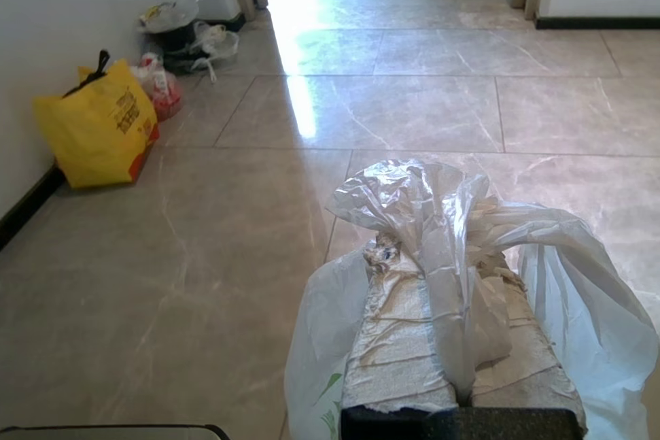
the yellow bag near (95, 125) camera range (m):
1.06
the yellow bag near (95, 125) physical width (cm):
29
